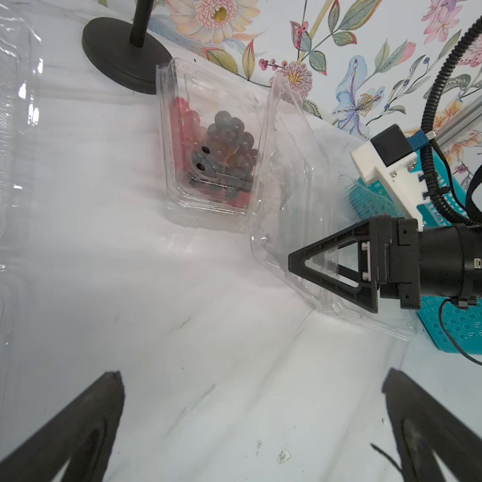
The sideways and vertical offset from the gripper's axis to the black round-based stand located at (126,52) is 6.1 in left and 4.9 in up.
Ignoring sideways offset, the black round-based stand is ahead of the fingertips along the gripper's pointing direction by 12.5 in.
